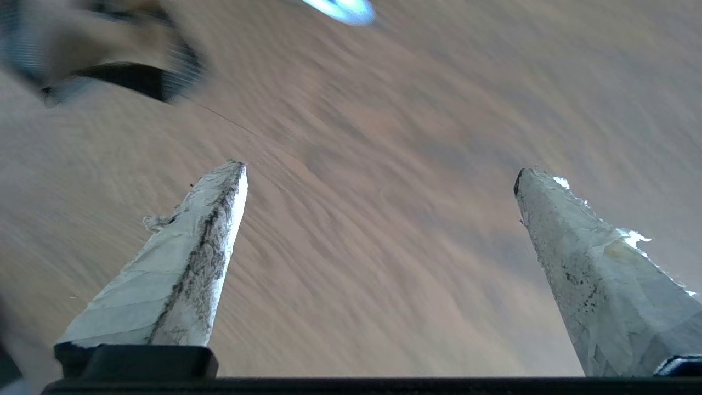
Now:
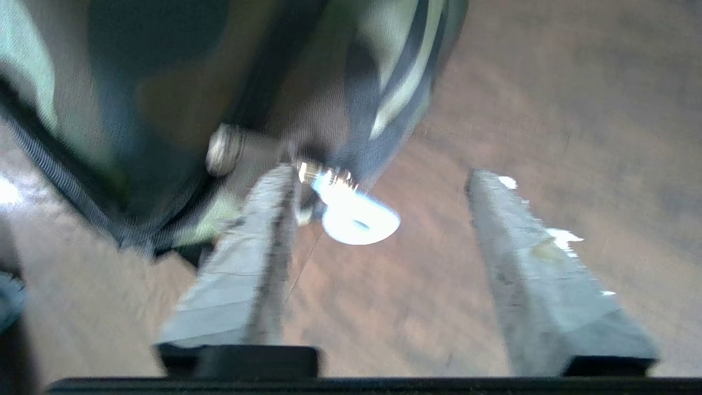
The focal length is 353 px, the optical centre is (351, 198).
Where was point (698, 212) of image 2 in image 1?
out of view
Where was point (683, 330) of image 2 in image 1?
out of view
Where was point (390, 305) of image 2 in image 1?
[397, 95]
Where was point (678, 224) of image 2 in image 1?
out of view
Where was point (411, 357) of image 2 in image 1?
[424, 148]
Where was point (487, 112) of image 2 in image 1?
out of view
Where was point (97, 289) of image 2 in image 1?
[34, 165]
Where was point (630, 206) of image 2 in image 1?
out of view
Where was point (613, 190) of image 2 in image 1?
out of view
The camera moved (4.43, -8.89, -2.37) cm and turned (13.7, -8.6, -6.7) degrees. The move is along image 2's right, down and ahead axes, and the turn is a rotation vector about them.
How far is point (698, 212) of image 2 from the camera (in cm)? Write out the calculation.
In image 1: out of view, so can't triangulate
Depth by eye ≈ 19.7 cm
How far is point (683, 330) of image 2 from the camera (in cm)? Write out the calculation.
In image 1: out of view, so can't triangulate
Depth by eye ≈ 20.1 cm
